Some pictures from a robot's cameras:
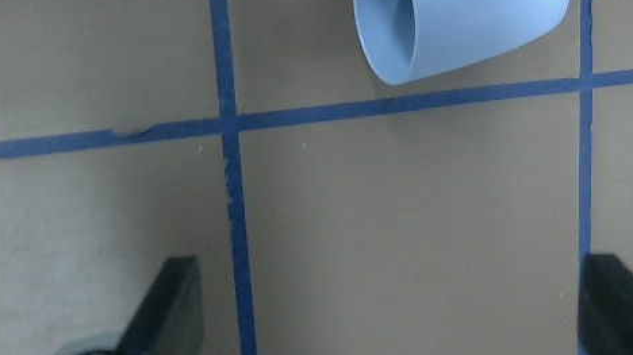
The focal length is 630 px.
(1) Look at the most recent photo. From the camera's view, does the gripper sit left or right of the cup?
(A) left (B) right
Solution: (A)
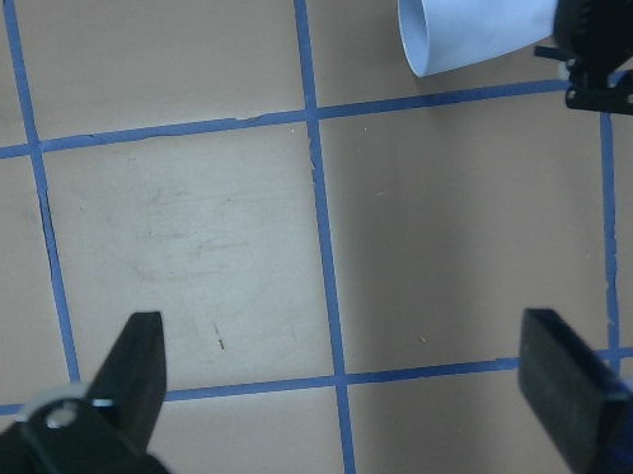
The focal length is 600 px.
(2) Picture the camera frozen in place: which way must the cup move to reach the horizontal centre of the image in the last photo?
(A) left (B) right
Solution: (A)
